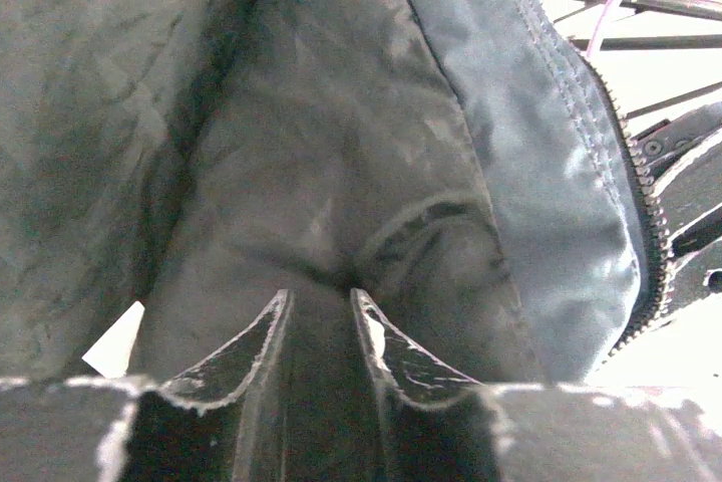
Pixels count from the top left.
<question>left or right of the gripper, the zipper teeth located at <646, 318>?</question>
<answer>right</answer>
